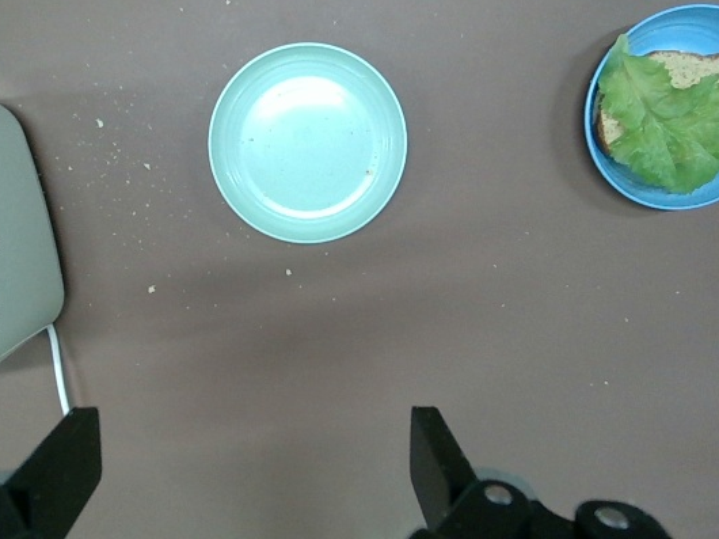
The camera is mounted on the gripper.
**Question:** After flipping this image so left swaps with right, is the top bread slice at (688, 67) on the left or right?
**Answer:** left

**Question:** If the top bread slice at (688, 67) swapped spots with whatever lies at the centre of the frame, would the top bread slice at (688, 67) head right or left?
**Answer:** left

